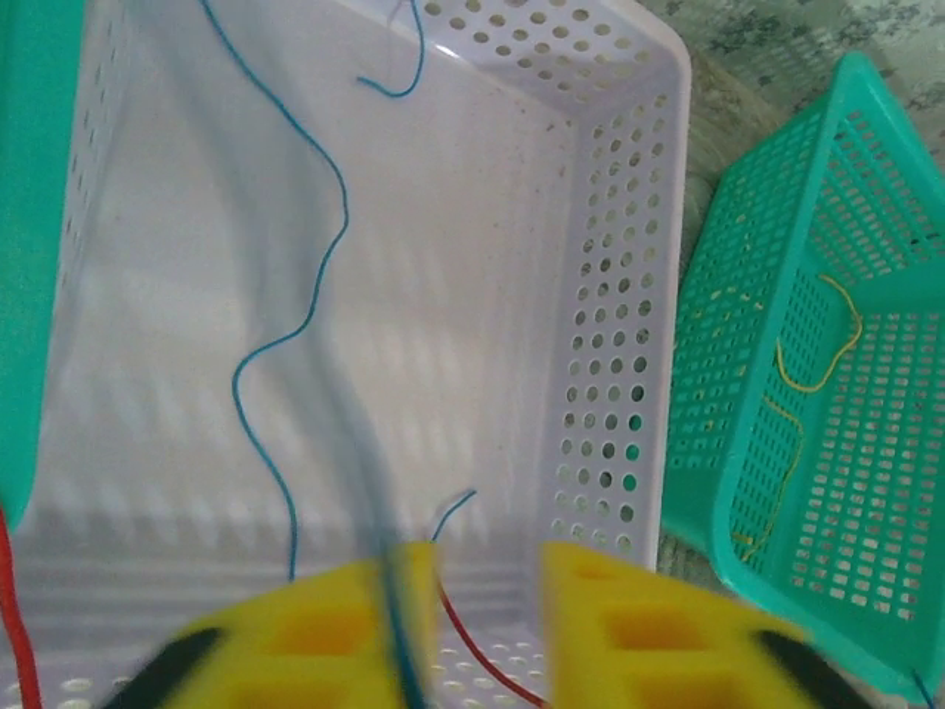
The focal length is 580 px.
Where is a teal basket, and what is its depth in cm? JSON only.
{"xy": [832, 542], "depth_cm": 43.6}
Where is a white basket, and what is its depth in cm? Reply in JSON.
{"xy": [499, 306], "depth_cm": 32.6}
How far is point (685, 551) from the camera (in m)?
0.40
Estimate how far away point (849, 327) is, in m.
0.52
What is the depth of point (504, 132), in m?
0.34
